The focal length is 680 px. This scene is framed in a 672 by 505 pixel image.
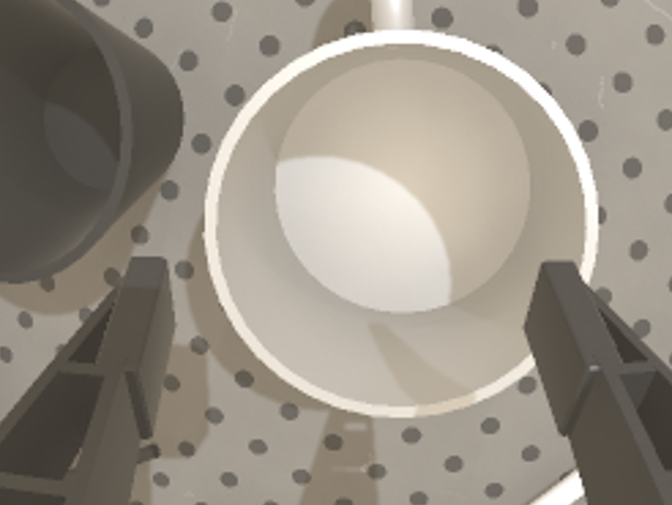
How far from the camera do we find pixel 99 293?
248 mm

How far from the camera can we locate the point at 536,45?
211 mm

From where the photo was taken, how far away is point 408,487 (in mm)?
254

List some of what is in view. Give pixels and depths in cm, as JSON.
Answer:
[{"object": "mug", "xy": [394, 211], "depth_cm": 22.5}, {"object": "cup", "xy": [23, 126], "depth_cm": 21.9}]

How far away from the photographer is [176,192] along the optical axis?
23.5 cm

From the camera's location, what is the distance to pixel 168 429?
0.259 meters

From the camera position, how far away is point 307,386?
0.164 metres

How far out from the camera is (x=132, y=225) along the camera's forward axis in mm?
240
